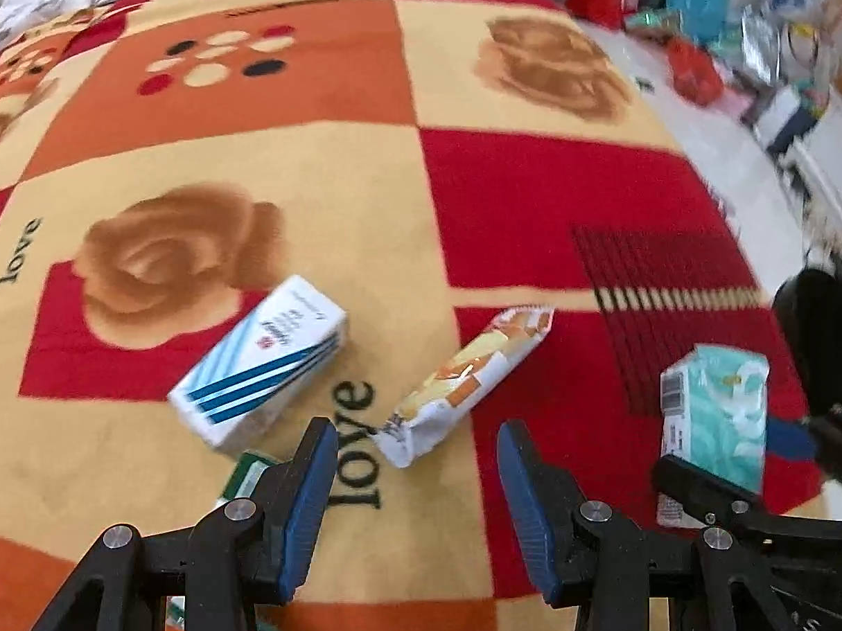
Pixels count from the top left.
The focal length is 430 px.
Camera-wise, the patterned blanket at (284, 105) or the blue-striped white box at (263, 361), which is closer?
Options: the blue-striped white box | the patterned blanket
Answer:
the blue-striped white box
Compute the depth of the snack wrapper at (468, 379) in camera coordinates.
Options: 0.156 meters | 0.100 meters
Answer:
0.156 meters
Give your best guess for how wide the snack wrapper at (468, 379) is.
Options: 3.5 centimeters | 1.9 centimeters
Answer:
1.9 centimeters
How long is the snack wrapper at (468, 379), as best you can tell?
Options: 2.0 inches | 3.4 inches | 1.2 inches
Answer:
3.4 inches
